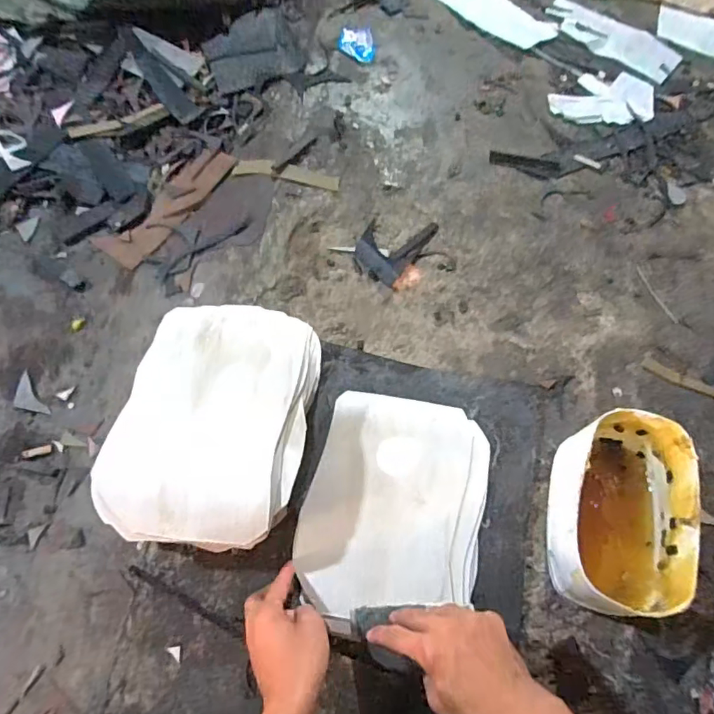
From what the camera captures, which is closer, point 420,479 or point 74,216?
point 420,479

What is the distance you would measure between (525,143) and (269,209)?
465 mm

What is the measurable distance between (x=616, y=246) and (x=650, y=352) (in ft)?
0.62

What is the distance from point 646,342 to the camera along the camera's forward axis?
717mm

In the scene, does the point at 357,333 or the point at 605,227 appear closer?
the point at 357,333

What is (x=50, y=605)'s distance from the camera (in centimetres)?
57.6

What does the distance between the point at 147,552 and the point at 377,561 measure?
0.26 metres

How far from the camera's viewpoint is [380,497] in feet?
1.95

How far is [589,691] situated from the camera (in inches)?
21.13

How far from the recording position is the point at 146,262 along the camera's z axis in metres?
0.78

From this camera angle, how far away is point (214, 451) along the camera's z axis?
51.7 centimetres

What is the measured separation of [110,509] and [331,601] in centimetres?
24.9

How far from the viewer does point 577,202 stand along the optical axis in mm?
832

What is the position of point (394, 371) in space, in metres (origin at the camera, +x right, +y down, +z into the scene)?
(0.050, 0.020, 0.676)

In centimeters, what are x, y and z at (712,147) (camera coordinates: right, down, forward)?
(64.5, -38.0, 91.1)

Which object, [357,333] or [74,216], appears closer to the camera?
[357,333]

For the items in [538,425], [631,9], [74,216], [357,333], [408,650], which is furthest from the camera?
[631,9]

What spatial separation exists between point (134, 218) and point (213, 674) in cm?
66.3

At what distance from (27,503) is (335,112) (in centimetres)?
75.9

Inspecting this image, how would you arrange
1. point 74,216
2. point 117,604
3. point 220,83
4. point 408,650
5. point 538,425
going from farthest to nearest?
point 220,83
point 74,216
point 538,425
point 117,604
point 408,650

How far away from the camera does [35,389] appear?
691 millimetres

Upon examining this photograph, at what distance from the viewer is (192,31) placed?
0.94 metres

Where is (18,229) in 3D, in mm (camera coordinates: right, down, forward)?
(-536, -201, 793)
